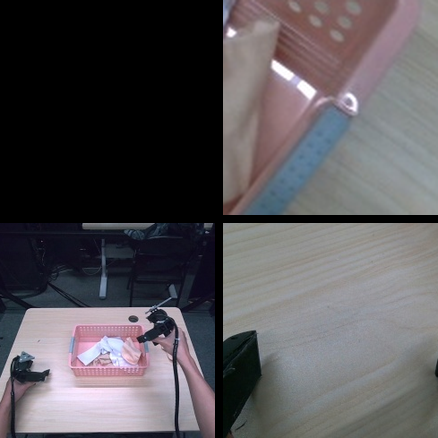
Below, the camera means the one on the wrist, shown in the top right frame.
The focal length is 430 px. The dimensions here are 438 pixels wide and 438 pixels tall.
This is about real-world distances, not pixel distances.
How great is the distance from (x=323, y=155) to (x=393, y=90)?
0.380 ft

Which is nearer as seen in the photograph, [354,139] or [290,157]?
[290,157]

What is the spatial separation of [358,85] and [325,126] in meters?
0.022

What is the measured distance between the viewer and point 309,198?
0.248m

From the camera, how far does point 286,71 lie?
26.3cm

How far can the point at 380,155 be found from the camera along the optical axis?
26.4 cm

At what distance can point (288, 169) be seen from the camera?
16.6 centimetres

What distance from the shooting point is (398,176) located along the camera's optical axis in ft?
0.862

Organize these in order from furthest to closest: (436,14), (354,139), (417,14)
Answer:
(436,14), (354,139), (417,14)

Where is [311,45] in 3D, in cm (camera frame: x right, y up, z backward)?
(-1.2, 3.8, -26.7)

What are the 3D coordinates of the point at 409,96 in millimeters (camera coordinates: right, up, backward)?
(45, 6, -277)

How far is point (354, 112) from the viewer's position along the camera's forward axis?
7.03 inches

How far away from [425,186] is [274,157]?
8.8 cm

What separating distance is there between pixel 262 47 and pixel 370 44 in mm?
63

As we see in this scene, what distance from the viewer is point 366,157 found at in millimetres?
262

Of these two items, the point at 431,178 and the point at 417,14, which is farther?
the point at 431,178

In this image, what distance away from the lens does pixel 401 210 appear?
258 mm

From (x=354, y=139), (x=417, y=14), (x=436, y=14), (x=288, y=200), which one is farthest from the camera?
(x=436, y=14)

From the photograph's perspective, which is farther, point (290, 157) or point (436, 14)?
point (436, 14)

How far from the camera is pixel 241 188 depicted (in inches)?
8.07

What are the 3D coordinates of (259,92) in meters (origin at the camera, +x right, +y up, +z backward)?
(-0.038, 0.008, -0.229)

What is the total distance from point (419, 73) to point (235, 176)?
0.449 ft

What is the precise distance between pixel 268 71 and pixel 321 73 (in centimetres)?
4.1
